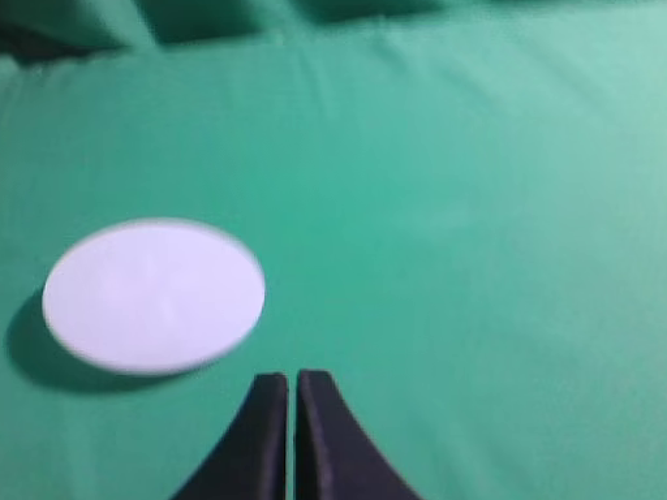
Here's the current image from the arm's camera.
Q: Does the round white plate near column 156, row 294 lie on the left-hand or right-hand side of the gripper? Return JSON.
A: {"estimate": "left"}
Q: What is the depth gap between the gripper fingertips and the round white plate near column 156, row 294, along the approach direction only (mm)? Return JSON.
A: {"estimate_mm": 211}
